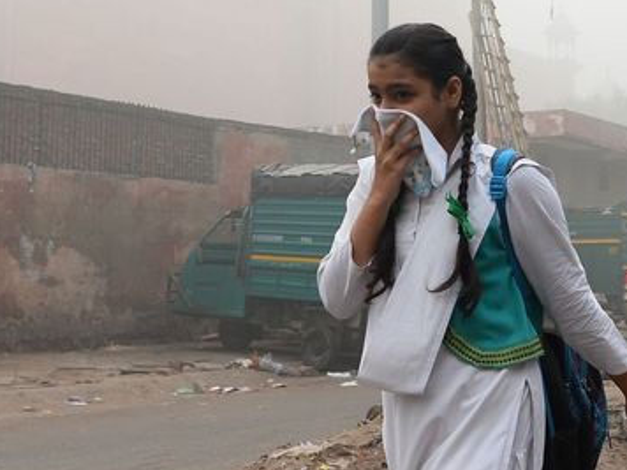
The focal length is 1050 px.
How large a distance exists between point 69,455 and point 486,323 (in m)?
5.91

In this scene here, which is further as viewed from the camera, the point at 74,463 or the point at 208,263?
the point at 208,263

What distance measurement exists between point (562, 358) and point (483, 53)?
1469cm

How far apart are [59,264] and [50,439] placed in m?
7.39

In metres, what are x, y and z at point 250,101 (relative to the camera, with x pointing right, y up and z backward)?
(-2.29, 4.92, -38.93)

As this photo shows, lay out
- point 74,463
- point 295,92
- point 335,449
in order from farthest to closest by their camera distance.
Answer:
point 295,92
point 74,463
point 335,449

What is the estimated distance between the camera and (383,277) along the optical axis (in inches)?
85.9

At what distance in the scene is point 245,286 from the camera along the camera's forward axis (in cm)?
1380

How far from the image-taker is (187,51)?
36.6 metres

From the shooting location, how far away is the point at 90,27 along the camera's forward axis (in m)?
33.8

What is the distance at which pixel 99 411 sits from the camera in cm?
987

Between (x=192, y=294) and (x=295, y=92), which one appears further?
(x=295, y=92)

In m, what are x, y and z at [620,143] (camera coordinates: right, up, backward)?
(7.64, 2.28, -25.74)

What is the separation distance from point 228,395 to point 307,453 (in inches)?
229

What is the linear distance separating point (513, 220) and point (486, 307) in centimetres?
20

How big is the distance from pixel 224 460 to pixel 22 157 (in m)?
8.92

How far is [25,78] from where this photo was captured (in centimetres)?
3224

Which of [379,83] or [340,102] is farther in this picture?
[340,102]

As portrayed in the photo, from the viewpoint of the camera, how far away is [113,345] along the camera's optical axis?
51.8 ft

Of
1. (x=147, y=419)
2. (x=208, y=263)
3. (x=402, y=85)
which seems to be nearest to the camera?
(x=402, y=85)

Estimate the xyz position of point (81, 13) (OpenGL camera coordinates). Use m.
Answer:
(-7.21, 6.93, -33.39)

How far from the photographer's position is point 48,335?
15.1m

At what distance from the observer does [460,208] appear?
2.14 metres
